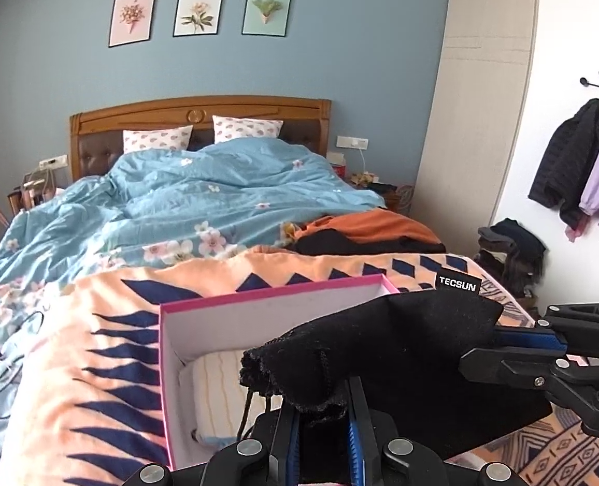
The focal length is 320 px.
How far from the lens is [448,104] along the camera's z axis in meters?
2.10

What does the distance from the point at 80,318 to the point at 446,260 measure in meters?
0.80

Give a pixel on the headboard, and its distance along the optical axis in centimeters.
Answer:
(199, 117), 189.5 centimeters

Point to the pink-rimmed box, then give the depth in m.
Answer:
[272,303], 0.389 m

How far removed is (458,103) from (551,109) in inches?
31.31

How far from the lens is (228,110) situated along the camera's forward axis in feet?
6.33

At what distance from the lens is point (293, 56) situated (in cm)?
192.2

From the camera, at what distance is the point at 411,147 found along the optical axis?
242.4cm

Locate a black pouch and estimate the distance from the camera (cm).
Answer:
(407, 355), 12.3 cm

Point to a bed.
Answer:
(199, 210)

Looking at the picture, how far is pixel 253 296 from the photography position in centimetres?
37.4

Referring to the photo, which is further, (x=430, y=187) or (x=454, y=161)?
(x=430, y=187)

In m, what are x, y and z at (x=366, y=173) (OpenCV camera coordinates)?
(0.485, -0.531, 2.308)

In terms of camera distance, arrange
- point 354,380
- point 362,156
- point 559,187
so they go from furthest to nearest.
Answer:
point 362,156
point 559,187
point 354,380

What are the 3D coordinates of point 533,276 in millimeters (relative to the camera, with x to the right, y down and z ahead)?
(1312, 128, 1450)

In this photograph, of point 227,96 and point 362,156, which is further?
point 362,156

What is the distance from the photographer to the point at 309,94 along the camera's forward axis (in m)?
2.07

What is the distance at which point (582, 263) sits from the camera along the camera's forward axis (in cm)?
116.1

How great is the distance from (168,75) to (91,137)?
634mm

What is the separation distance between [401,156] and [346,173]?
19.64 inches

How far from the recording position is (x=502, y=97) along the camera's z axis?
1.60 m
